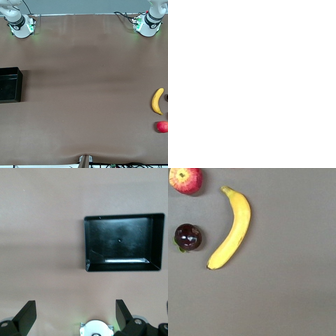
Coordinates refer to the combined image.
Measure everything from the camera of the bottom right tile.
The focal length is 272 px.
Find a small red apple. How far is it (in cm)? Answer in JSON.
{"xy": [185, 176], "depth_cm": 55.7}
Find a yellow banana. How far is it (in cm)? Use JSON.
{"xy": [232, 232], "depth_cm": 60.0}
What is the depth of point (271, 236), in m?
0.630
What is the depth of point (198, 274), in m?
0.648
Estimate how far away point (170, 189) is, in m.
0.628
